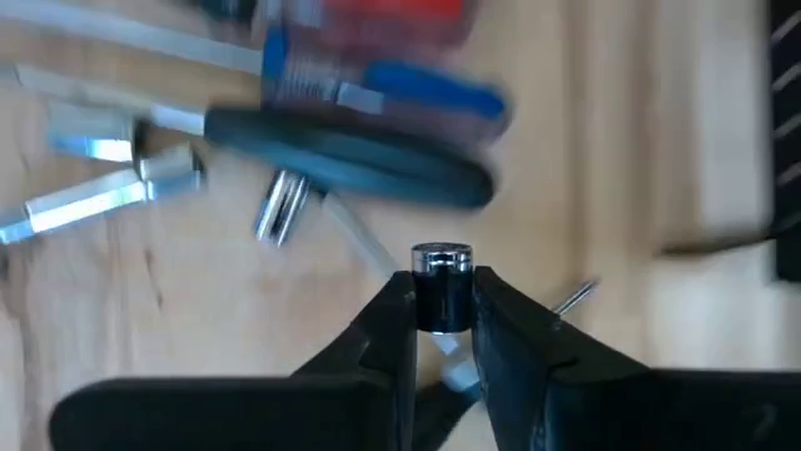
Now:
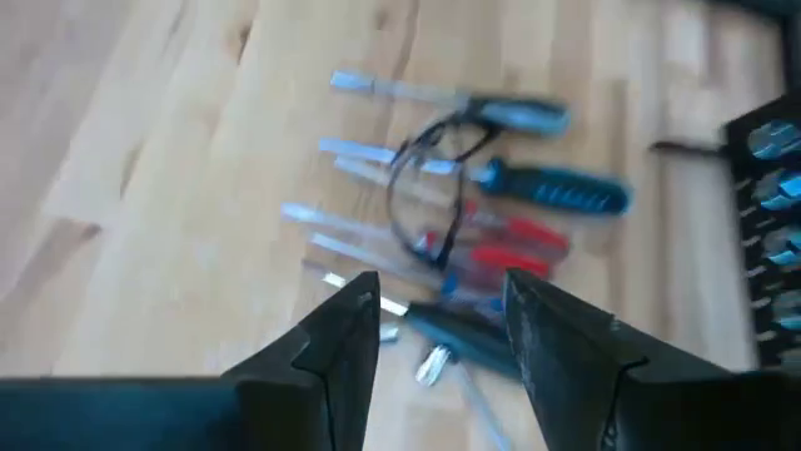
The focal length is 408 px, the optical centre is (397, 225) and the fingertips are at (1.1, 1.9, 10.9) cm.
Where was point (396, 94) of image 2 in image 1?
out of view
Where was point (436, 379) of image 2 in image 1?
[288, 231]
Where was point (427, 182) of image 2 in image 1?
out of view
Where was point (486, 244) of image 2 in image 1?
out of view
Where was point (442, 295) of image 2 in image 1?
[267, 82]
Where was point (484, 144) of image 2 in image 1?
out of view
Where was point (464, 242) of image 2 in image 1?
out of view
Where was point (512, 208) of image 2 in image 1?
out of view
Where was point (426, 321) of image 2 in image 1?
[250, 135]
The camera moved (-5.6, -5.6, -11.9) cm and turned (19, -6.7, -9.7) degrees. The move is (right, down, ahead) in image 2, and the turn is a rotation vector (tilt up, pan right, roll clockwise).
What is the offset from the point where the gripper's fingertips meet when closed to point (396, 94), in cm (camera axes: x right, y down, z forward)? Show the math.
In image 1: out of view, so can't triangulate
Estimated depth ~ 33.8 cm
Right of the camera = (x - centre x) * depth / focal length = (396 - 397) * 33.8 / 408 = -0.1 cm
Down from the camera = (y - centre y) * depth / focal length = (94 - 225) * 33.8 / 408 = -10.9 cm
Offset = (right, down, depth) - fingertips = (-0.1, -10.9, 33.8) - (1.1, 1.9, 10.9) = (-1.2, -12.8, 22.9) cm
Between the fingers? no
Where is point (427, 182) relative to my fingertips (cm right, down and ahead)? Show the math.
In image 1: out of view, so can't triangulate
Estimated depth ~ 32.4 cm
Right of the camera = (x - centre x) * depth / focal length = (427 - 397) * 32.4 / 408 = 2.4 cm
Down from the camera = (y - centre y) * depth / focal length = (182 - 225) * 32.4 / 408 = -3.4 cm
Offset = (right, down, depth) - fingertips = (2.4, -3.4, 32.4) - (1.1, 1.9, 10.9) = (1.3, -5.3, 21.5) cm
Between the fingers? no
